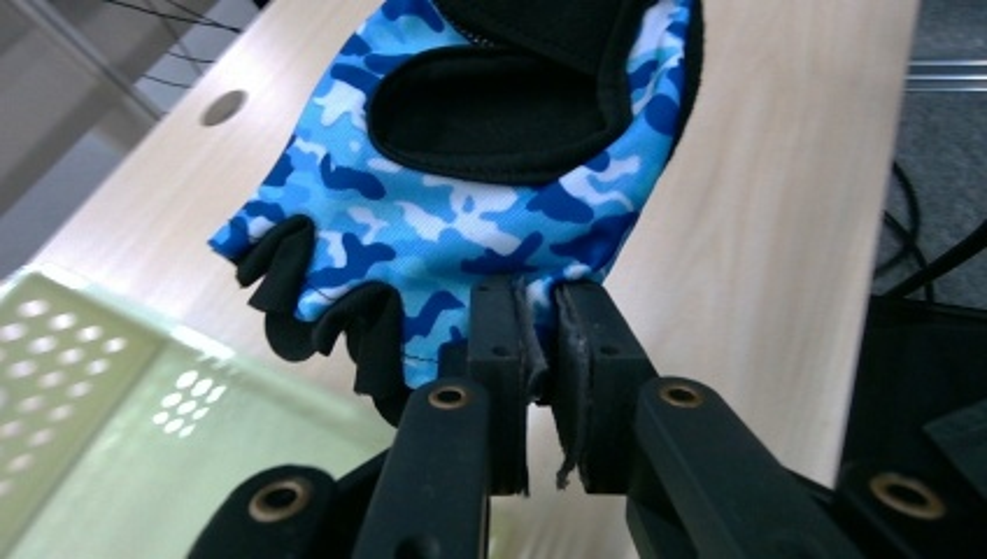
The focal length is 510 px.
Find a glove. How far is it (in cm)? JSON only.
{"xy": [471, 164], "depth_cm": 9.1}
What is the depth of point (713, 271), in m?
0.231
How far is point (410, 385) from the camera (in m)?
0.098
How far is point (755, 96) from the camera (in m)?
0.274
